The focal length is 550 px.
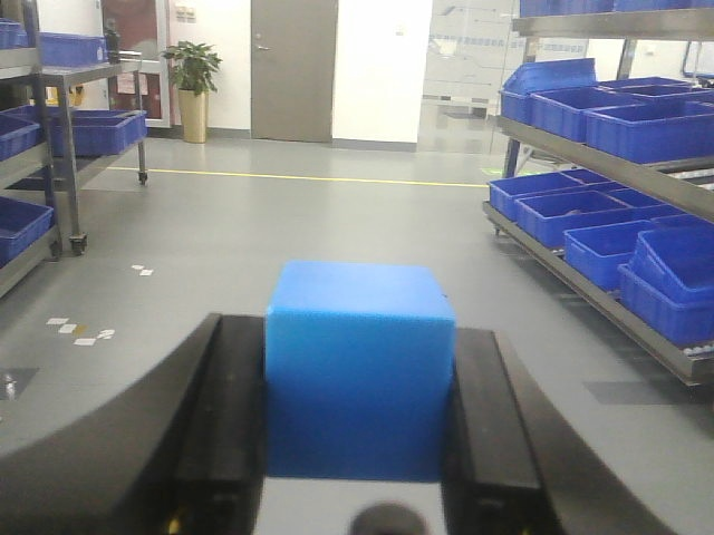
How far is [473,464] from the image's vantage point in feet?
0.253

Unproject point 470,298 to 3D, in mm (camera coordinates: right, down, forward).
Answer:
(575, 268, 2538)

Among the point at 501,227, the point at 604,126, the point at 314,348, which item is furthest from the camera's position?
the point at 501,227

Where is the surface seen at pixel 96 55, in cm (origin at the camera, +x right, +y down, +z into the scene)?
(-152.4, -113.3, 339.7)

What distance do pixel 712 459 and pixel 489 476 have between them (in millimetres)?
1973

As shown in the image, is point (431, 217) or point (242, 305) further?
point (431, 217)

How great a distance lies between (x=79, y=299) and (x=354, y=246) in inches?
54.89

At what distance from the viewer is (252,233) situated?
3156 mm

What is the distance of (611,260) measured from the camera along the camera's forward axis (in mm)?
2164

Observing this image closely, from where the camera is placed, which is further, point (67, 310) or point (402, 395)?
point (67, 310)

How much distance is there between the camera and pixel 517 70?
9.402 feet

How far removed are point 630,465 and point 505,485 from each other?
1.806 m

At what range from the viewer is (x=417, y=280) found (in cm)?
10.6

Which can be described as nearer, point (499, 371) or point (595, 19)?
point (499, 371)

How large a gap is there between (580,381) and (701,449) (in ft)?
1.325

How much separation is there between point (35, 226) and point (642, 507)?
2.652 metres

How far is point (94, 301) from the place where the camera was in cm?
227.5

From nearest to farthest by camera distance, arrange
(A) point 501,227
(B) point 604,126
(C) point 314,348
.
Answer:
(C) point 314,348 → (B) point 604,126 → (A) point 501,227

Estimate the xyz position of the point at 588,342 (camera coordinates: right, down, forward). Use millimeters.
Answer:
(975, 413, 2225)

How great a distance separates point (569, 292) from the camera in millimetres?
2666

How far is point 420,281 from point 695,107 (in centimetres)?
263.3

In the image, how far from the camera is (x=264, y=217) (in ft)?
11.266

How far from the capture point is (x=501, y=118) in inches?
122.29
